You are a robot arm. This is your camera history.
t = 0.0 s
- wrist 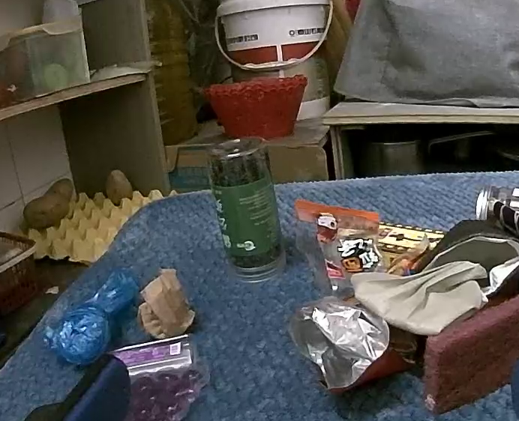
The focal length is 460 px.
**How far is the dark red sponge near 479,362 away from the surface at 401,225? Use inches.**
9.3 inches

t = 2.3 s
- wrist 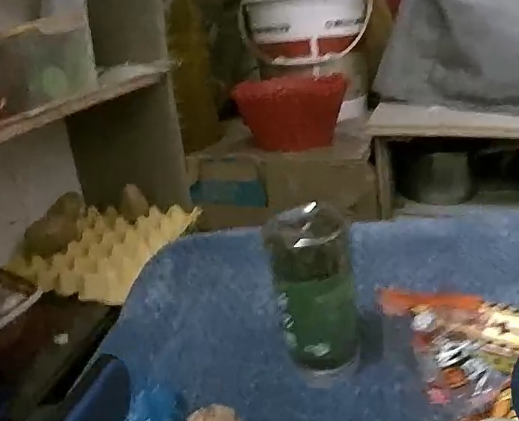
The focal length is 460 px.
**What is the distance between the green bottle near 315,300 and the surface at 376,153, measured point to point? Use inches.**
24.2 inches

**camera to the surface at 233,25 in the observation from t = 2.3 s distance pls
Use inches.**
42.6 inches

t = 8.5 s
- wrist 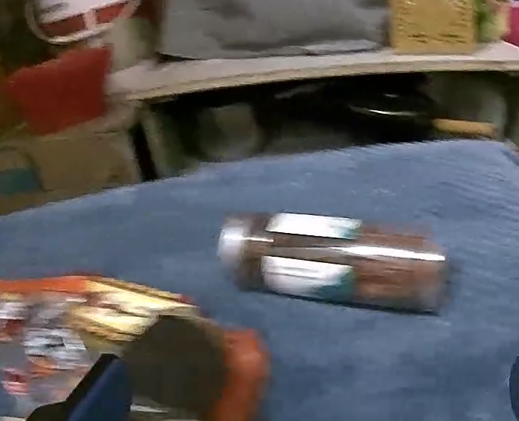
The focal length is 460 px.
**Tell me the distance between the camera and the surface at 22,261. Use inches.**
16.6 inches

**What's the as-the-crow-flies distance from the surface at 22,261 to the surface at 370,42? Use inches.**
27.2 inches

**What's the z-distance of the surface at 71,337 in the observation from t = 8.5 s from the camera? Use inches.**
11.4 inches

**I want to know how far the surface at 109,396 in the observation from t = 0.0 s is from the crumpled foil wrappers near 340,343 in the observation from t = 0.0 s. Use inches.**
6.4 inches

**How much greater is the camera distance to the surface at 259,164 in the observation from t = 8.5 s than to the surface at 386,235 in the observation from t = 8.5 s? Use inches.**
8.1 inches

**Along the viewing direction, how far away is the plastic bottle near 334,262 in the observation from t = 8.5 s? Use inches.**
11.6 inches

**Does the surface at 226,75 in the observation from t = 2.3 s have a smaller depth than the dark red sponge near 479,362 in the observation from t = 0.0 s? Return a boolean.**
false

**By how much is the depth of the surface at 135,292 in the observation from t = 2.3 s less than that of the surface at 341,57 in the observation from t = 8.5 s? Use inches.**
11.4 inches

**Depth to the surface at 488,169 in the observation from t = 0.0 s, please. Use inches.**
38.8 inches

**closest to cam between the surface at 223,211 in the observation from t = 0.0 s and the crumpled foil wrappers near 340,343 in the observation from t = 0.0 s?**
the crumpled foil wrappers near 340,343 in the observation from t = 0.0 s

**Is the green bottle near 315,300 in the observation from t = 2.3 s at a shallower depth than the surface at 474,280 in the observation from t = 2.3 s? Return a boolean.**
true

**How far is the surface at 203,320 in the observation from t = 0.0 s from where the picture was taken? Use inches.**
15.0 inches

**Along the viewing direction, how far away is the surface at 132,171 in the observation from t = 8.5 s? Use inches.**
29.9 inches

